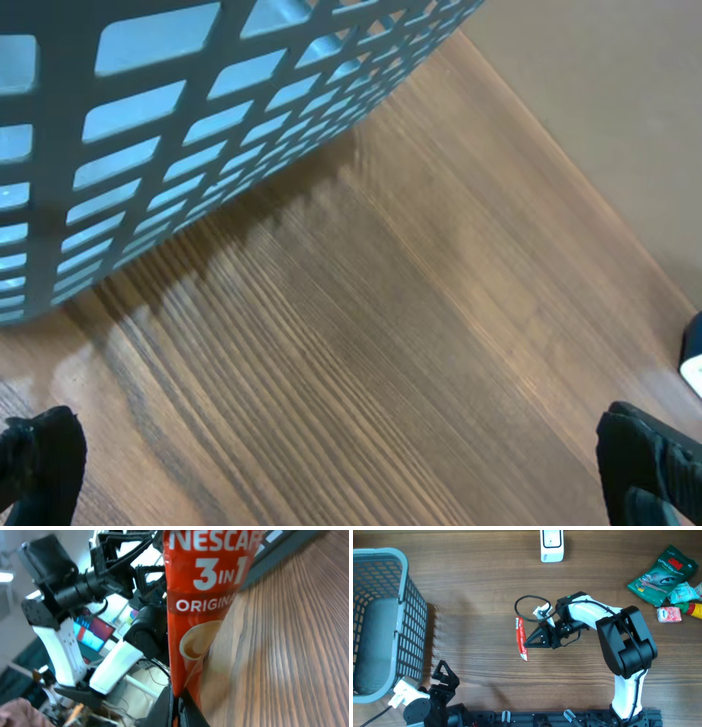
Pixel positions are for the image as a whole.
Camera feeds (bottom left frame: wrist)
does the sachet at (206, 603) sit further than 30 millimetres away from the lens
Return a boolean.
true

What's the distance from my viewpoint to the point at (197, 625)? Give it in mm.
Roughly 66 millimetres from the viewpoint.

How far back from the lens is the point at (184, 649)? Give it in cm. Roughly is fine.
Estimated at 7 centimetres.

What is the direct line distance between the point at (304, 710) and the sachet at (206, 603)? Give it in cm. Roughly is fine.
Estimated: 18 centimetres.

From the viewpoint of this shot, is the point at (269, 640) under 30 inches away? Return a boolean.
true

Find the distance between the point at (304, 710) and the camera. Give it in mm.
Estimated at 178 millimetres.

